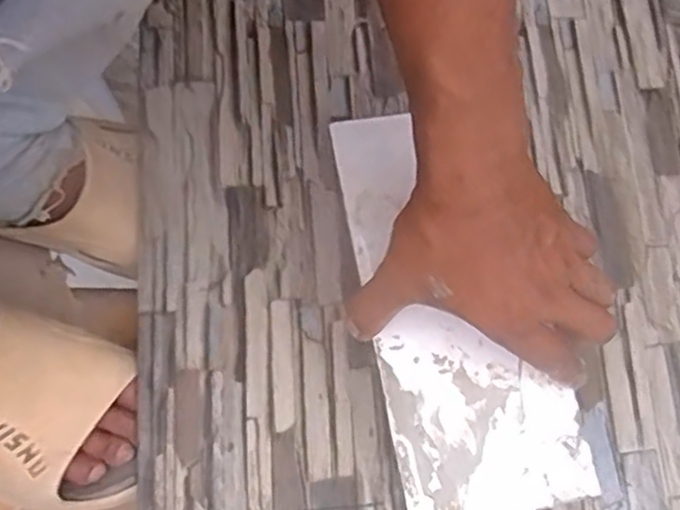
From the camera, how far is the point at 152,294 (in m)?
0.460

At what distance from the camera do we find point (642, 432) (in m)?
0.432

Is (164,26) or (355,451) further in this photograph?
(164,26)

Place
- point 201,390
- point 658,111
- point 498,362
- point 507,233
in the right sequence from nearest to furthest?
point 507,233 < point 498,362 < point 201,390 < point 658,111

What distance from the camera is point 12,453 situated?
1.327 feet

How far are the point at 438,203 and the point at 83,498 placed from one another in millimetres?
277

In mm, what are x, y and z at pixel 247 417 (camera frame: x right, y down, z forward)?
(-56, 102, 432)

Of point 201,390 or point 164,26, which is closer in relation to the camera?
point 201,390

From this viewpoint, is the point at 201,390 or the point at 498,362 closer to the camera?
the point at 498,362

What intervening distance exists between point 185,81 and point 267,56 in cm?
6.0

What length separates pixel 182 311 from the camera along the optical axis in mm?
456

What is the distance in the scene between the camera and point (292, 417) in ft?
1.419

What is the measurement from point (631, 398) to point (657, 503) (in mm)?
69

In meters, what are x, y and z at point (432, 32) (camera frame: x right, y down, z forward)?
(0.038, -0.089, 0.284)

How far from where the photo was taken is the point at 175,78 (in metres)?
0.510

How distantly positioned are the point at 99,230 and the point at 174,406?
0.126 m

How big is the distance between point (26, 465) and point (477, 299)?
10.71 inches

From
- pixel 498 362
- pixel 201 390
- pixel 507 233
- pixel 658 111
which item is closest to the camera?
pixel 507 233

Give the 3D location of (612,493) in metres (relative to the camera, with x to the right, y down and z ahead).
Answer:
(0.174, 0.153, 0.419)

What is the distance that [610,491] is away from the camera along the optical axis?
0.419m

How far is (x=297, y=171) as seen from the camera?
48.9 centimetres

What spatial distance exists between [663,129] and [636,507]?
0.278 metres

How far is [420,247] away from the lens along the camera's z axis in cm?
33.7
